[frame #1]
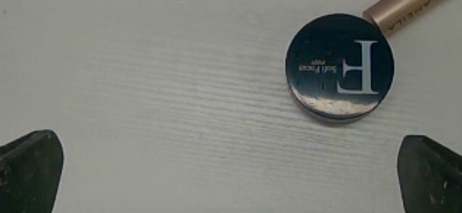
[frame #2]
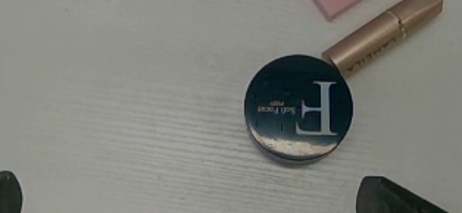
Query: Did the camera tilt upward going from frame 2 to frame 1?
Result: No.
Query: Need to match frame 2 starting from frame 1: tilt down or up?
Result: Up.
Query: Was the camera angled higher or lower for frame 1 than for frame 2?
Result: Lower.
